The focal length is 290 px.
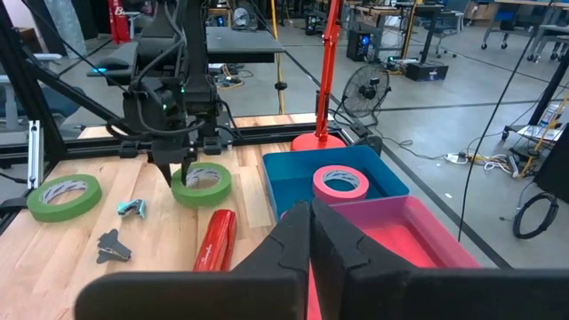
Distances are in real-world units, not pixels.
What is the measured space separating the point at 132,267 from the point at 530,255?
76.15 inches

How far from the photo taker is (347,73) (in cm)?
418.2

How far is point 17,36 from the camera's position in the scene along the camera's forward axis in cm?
55.6

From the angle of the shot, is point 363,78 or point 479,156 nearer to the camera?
point 479,156

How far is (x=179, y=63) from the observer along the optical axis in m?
0.462

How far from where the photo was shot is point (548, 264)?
1.491 m

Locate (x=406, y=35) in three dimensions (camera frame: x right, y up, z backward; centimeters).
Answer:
(188.8, 191.7, -433.4)

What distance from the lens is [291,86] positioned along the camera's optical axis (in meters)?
3.740

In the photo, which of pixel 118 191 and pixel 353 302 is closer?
pixel 353 302

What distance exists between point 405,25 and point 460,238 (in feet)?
13.776

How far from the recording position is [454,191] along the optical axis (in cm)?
198.3

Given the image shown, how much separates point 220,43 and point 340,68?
344.8cm

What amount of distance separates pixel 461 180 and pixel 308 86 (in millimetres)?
2228

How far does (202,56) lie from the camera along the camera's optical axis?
648 mm

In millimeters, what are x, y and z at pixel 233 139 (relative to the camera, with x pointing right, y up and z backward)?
(-131, 61, -776)

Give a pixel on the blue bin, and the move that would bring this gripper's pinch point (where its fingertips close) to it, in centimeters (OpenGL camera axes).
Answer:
[302,181], offset (3.6, -2.7, -54.6)

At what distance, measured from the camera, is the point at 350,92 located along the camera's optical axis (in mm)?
2758

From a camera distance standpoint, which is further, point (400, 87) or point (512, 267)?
point (400, 87)
